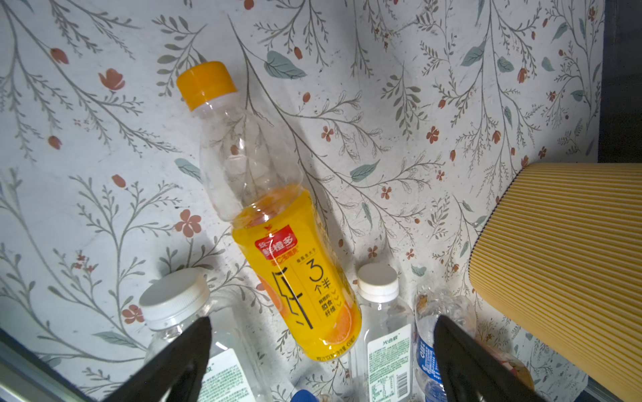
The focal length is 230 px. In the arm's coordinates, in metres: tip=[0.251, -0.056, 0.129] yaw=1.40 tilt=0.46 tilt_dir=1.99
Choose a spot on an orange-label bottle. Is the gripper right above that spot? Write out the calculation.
Orange-label bottle: at (284, 246)
Spot straight below the gripper: (285, 266)
Gap right in the image ≈ 0.000 m
Gap up in the image ≈ 0.013 m
Image right, in the arm's axes = (cos(yaw), sin(yaw)) = (cos(1.40), sin(1.40)) = (0.170, 0.985)
Image up, in the arm's axes = (-sin(yaw), cos(yaw)) = (-0.985, 0.170)
Move = gap right · image right + gap up · image up = 0.000 · (0.170, 0.985) + 0.013 · (-0.985, 0.170) = (-0.013, 0.002) m
Target = tip + move = (0.251, -0.056) + (-0.013, 0.002) = (0.238, -0.054) m
Length of the move = √((-0.013)² + 0.002²) = 0.013 m
Lined up (within 0.02 m)? 0.013 < 0.02, so yes
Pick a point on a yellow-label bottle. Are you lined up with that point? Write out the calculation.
Yellow-label bottle: at (246, 194)
Spot straight below the gripper: (285, 266)
Gap right in the image ≈ -0.020 m
Gap up in the image ≈ 0.043 m
Image right, in the arm's axes = (cos(yaw), sin(yaw)) = (cos(1.40), sin(1.40)) = (0.170, 0.985)
Image up, in the arm's axes = (-sin(yaw), cos(yaw)) = (-0.985, 0.170)
Move = gap right · image right + gap up · image up = -0.020 · (0.170, 0.985) + 0.043 · (-0.985, 0.170) = (-0.046, -0.012) m
Target = tip + move = (0.251, -0.056) + (-0.046, -0.012) = (0.205, -0.068) m
Length of the move = √((-0.046)² + (-0.012)²) = 0.048 m
Lined up (within 0.02 m)? 0.048 ≥ 0.02, so no
